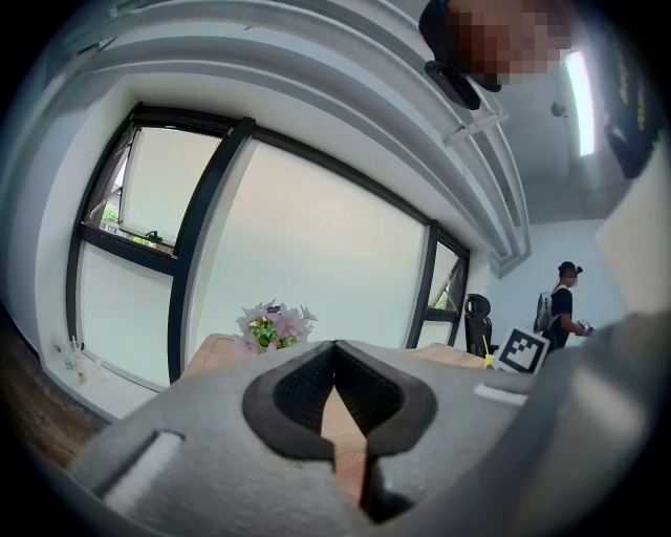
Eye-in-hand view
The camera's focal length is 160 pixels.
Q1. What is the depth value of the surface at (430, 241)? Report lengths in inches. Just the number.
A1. 51.9

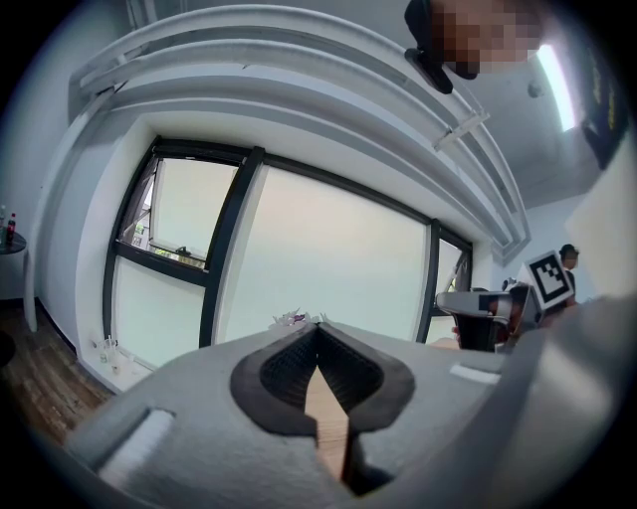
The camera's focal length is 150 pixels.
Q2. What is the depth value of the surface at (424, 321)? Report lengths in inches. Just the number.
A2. 44.1

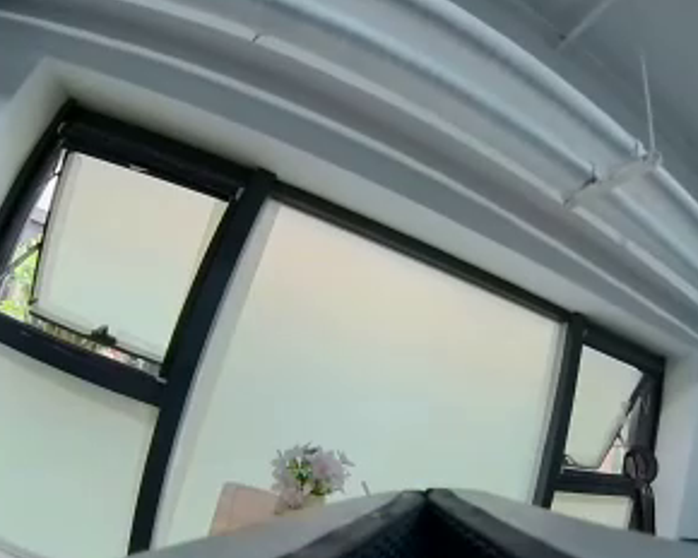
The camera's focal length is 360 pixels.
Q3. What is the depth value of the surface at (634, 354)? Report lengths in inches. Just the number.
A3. 67.8

